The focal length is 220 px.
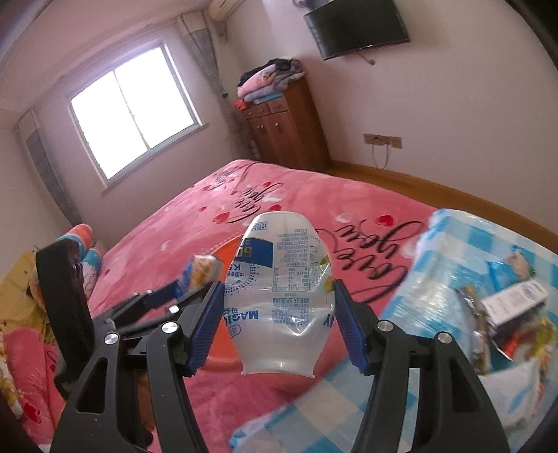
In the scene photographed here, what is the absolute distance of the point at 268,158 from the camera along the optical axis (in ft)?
8.035

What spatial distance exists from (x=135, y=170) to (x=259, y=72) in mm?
1721

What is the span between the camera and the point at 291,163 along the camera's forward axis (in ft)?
7.004

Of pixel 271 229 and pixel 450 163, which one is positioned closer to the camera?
pixel 271 229

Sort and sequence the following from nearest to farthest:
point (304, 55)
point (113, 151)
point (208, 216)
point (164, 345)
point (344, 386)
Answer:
point (164, 345) → point (344, 386) → point (208, 216) → point (304, 55) → point (113, 151)

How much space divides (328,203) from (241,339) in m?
0.670

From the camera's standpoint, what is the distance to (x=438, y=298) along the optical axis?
0.251 m

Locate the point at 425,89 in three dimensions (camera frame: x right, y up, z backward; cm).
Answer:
(87.3, 85.5, -86.0)

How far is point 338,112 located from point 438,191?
1.041 metres

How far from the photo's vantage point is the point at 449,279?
0.264 meters

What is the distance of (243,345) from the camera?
91 millimetres

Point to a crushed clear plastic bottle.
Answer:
(283, 296)

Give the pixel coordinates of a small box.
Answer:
[516, 300]

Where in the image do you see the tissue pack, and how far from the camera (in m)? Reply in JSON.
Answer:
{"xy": [204, 272], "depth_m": 0.179}

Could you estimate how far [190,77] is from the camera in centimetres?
193.5

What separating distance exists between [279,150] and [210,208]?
135.5cm

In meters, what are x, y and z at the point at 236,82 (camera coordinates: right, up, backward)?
(-0.565, 1.889, -2.226)

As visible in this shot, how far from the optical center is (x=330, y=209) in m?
0.696

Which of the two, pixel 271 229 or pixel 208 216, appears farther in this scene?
pixel 208 216

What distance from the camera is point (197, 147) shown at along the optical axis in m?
2.342
